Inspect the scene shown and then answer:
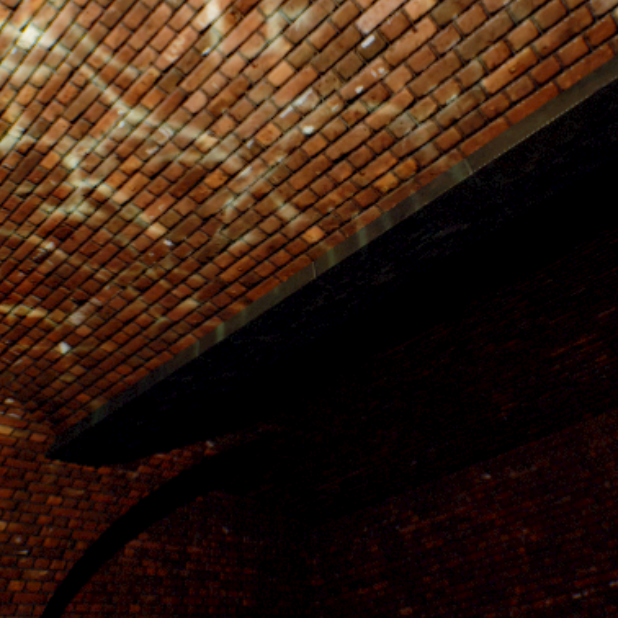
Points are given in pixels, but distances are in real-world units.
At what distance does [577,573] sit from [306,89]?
6.24 meters

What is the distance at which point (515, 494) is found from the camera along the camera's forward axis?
701 centimetres

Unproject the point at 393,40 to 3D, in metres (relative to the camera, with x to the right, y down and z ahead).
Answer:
(0.44, -1.41, 2.52)

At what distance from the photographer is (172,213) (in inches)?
135

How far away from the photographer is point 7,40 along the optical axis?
2.56 meters

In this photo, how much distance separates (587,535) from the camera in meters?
6.27

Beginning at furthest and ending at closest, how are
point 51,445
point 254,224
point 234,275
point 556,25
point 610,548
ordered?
1. point 610,548
2. point 51,445
3. point 234,275
4. point 254,224
5. point 556,25

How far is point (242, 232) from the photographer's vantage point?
138 inches

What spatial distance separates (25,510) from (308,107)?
15.8 ft

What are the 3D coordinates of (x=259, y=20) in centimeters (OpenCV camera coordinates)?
(-25, -148, 249)

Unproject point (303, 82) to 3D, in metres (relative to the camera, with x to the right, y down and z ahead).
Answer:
(-0.03, -1.26, 2.72)

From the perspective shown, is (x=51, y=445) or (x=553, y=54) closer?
(x=553, y=54)

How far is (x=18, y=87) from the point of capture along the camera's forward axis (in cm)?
278

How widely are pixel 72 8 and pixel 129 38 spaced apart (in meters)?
0.28

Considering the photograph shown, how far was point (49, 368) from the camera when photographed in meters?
4.72

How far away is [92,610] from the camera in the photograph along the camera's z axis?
631 cm

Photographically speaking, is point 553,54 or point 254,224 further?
point 254,224

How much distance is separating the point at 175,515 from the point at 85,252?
4.83m

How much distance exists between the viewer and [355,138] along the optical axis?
2944 mm

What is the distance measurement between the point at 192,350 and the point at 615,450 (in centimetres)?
519

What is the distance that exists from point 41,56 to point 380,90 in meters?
1.77

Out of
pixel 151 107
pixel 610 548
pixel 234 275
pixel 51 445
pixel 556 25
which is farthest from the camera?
pixel 610 548

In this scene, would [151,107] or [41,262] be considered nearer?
[151,107]
